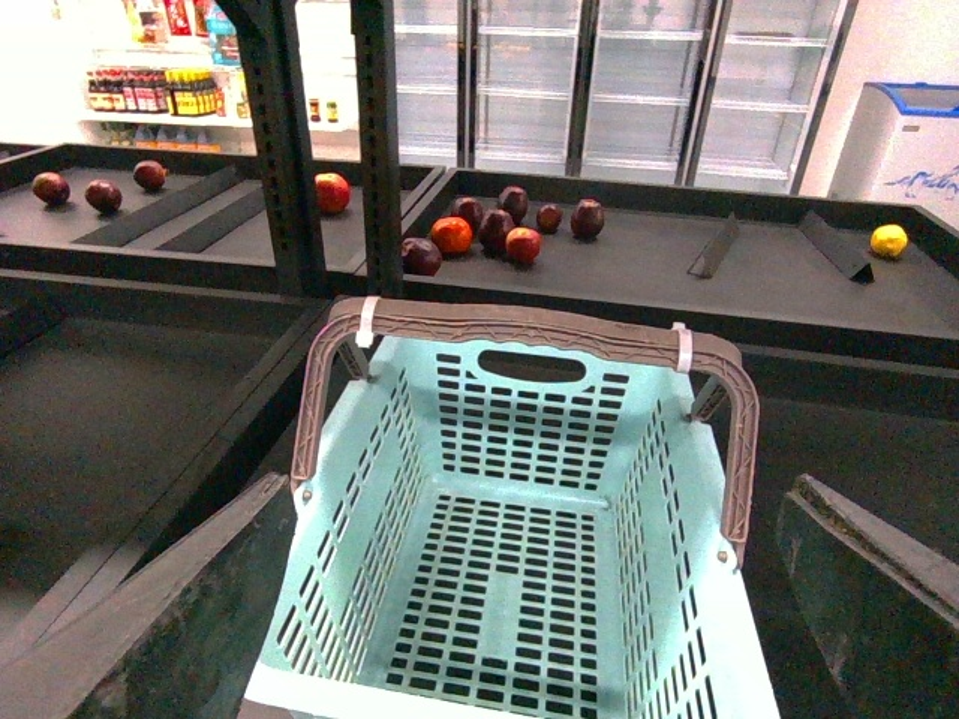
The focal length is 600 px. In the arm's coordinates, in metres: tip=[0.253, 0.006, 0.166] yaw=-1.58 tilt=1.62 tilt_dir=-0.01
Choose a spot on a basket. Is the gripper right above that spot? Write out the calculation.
Basket: at (682, 598)
Where the gripper would land: below the image
Error right in the image ≈ 0.136 m
Error up in the image ≈ 0.204 m
Image right, in the arm's axes = (cos(yaw), sin(yaw)) = (cos(-1.58), sin(-1.58)) = (-0.009, -1.000)
Image up, in the arm's axes = (-sin(yaw), cos(yaw)) = (1.000, -0.009)
Move = error right × image right + error up × image up = 0.136 × (-0.009, -1.000) + 0.204 × (1.000, -0.009) = (0.203, -0.138) m
Target = tip + move = (0.253, 0.006) + (0.203, -0.138) = (0.456, -0.132) m
Distance to move = √(0.203² + (-0.138)²) = 0.245 m
Lined up (within 0.02 m)? 0.245 ≥ 0.02, so no
